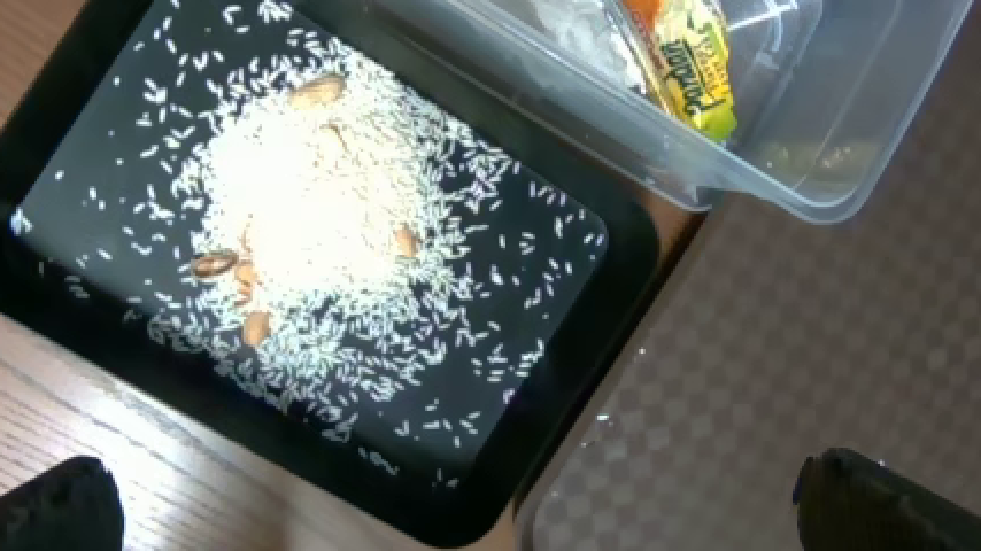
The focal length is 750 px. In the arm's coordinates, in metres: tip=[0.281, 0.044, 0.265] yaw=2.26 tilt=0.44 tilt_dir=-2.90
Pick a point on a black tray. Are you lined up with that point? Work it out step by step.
Black tray: at (17, 278)
Spot straight below the gripper: (338, 268)
Offset right in the picture ~ -0.142 m
Offset up in the picture ~ -0.003 m
Picture right, in the arm's axes = (cos(yaw), sin(yaw)) = (cos(2.26), sin(2.26)) = (-0.636, 0.772)
Picture up, in the arm's axes = (-sin(yaw), cos(yaw)) = (-0.772, -0.636)
Move = offset right * picture right + offset up * picture up = -0.142 * (-0.636, 0.772) + (-0.003) * (-0.772, -0.636) = (0.093, -0.108) m
Target = tip + move = (0.281, 0.044) + (0.093, -0.108) = (0.374, -0.064) m
Length of the move = sqrt(0.093**2 + (-0.108)**2) = 0.143 m
Lined up (within 0.02 m)? 0.143 >= 0.02, so no
